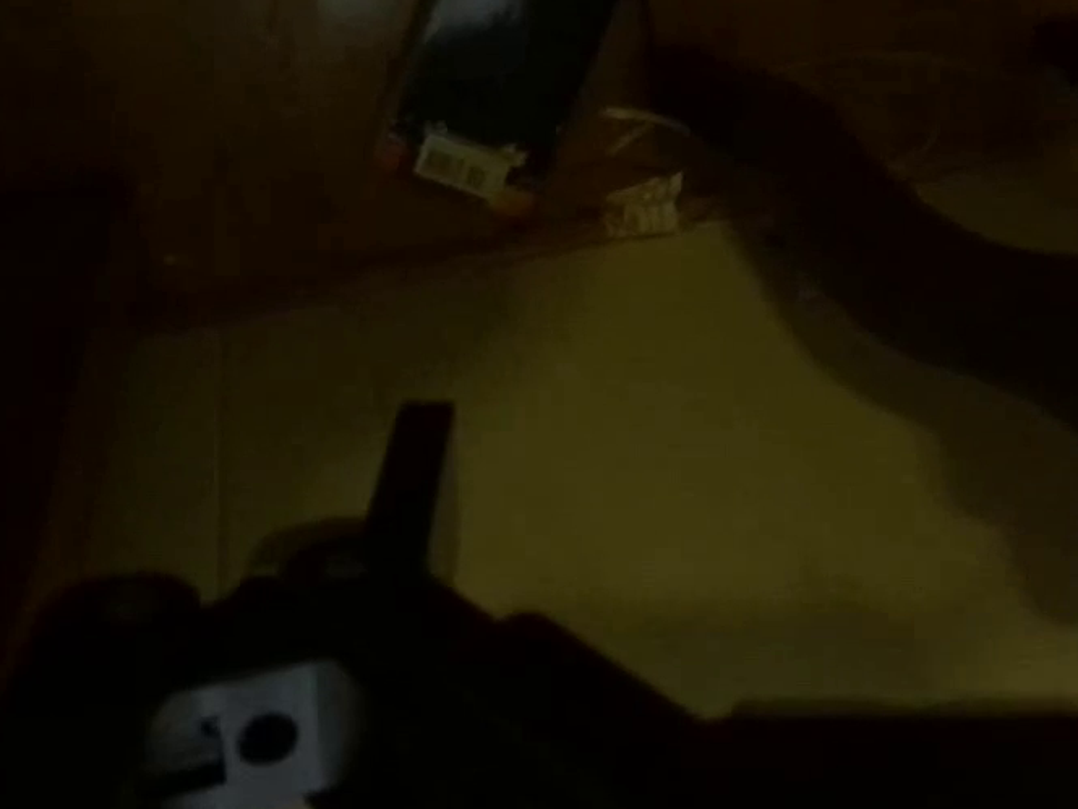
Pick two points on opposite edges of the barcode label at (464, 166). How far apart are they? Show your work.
True size ≈ 5.9 cm
Edge pixels: (419, 151), (505, 181)
Size in the image = √((505 - 419)² + (181 - 151)²) = 91 px
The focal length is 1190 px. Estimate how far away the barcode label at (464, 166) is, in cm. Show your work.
Distance = focal length × true size / size in the image = 1190 × 5.9 / 91 = 77.2 cm
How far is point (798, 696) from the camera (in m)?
0.422
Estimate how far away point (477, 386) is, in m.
0.648
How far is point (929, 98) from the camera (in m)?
0.854
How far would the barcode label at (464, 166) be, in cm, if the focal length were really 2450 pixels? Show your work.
Distance = focal length × true size / size in the image = 2450 × 5.9 / 91 = 158.8 cm
